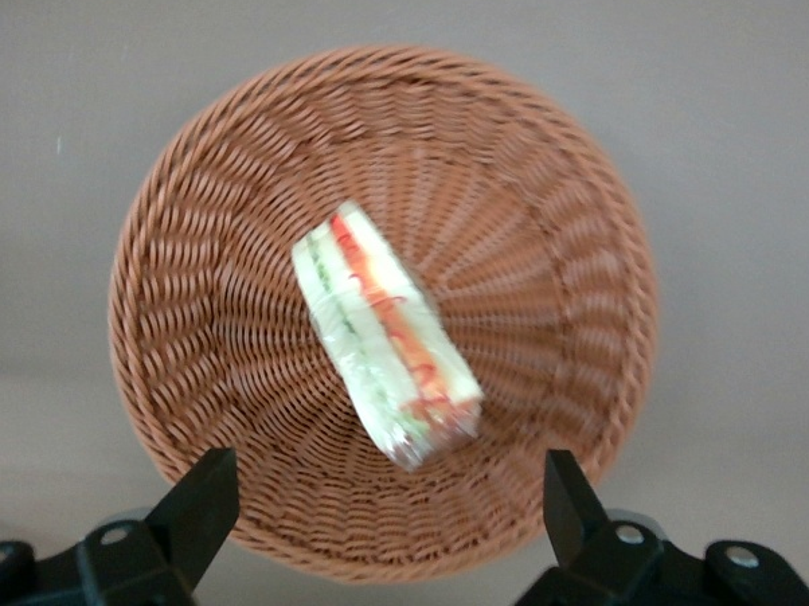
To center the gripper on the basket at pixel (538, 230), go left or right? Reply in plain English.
To center on the basket at pixel (538, 230), the arm must translate right.
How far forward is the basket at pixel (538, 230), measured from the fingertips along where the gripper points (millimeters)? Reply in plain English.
Moving straight along its axis, the tool tip reaches the level of the basket at pixel (538, 230) after 164 millimeters.
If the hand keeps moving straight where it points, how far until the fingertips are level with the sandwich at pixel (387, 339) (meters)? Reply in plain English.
The approach depth from the fingertips to the sandwich at pixel (387, 339) is about 0.070 meters.
